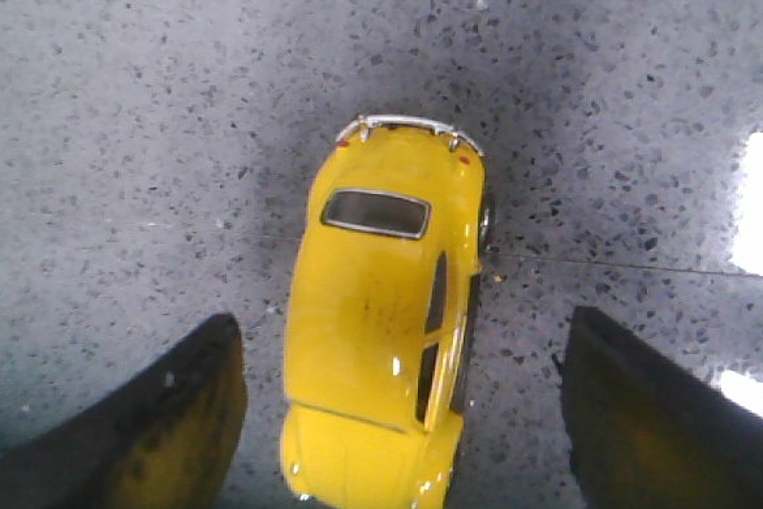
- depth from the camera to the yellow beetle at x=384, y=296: 5.5 in
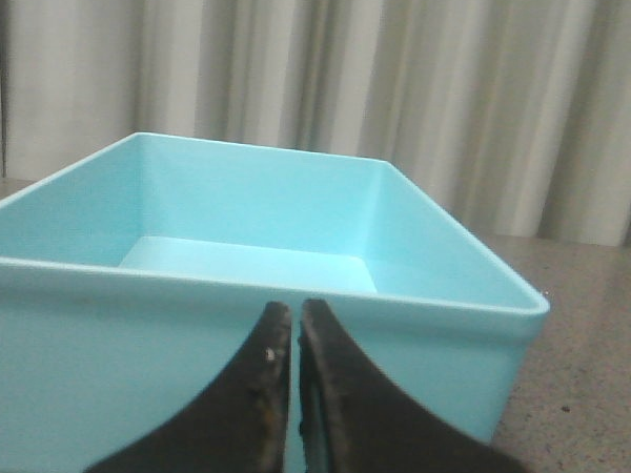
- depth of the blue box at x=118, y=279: 7.4 in
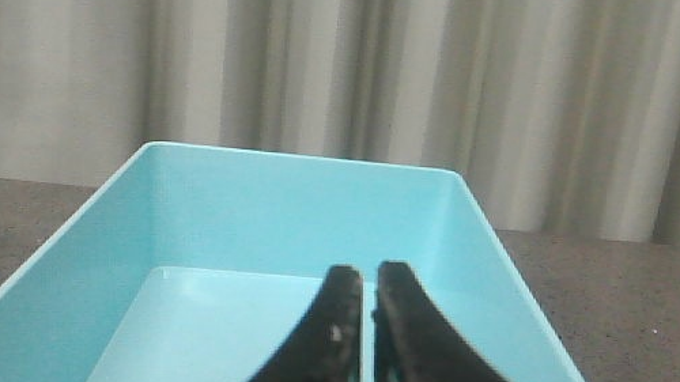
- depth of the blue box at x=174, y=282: 19.7 in
